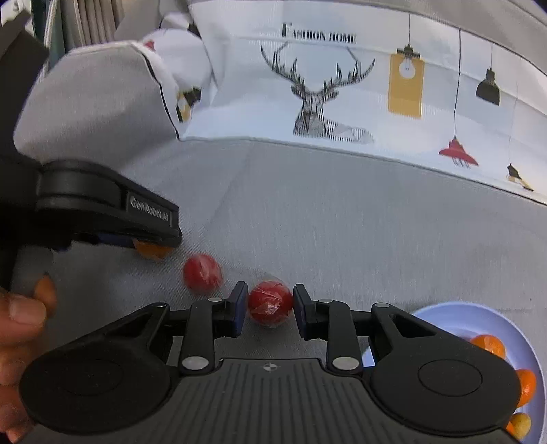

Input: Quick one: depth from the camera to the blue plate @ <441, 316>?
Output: 5.9 inches
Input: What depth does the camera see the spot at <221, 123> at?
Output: 15.4 inches
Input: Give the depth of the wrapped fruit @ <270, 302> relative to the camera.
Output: 5.2 inches
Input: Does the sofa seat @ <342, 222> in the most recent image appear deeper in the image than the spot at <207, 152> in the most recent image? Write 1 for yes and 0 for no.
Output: 0
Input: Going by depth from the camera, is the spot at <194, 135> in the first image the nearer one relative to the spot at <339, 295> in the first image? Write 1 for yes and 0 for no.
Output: 0
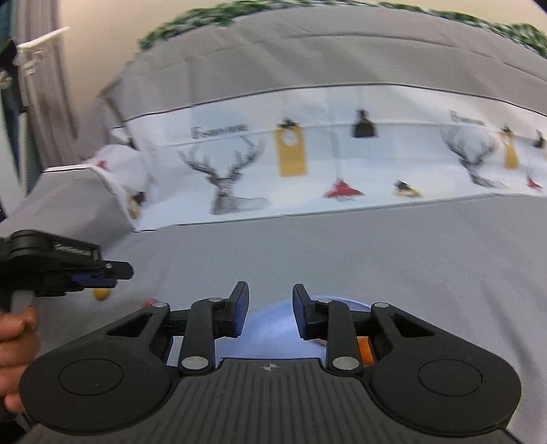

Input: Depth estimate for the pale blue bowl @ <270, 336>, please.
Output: 10.4 inches
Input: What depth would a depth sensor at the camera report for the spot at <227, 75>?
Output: 19.9 inches
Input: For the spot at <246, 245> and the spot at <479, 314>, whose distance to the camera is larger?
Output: the spot at <246, 245>
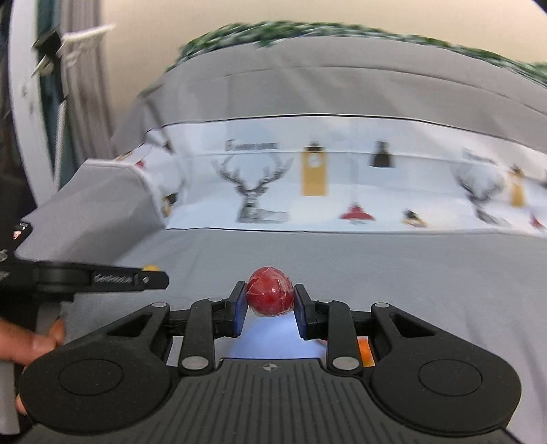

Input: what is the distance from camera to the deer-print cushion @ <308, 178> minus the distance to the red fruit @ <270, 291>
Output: 18.9 inches
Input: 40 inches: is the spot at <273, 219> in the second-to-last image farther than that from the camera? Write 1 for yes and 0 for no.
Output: 0
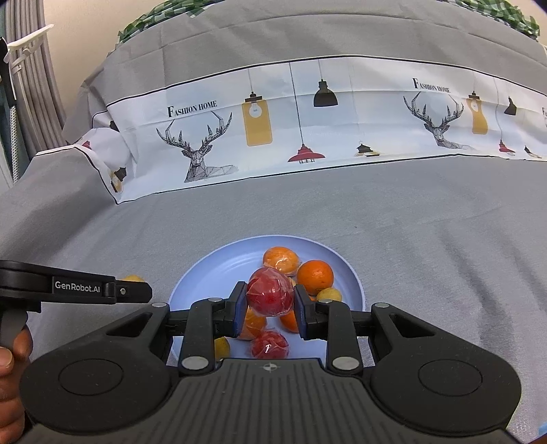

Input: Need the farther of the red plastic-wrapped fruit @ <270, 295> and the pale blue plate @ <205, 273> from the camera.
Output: the pale blue plate
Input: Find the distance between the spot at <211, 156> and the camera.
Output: 23.1 inches
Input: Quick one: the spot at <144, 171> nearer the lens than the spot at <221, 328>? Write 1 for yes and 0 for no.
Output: 0
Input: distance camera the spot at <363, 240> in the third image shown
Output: 19.5 inches
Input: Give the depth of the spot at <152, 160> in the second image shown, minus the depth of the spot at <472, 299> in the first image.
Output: 14.7 inches
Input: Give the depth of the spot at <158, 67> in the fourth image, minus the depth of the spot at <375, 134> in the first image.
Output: 6.5 inches
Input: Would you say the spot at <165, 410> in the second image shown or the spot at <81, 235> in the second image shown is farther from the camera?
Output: the spot at <81, 235> in the second image shown
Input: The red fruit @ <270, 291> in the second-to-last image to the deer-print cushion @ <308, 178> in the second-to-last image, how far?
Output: 20.2 inches
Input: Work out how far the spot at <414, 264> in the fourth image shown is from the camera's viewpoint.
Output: 10.6 inches
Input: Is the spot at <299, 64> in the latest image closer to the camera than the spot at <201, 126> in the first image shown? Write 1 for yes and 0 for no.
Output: 0
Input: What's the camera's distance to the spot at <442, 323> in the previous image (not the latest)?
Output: 11.7 inches
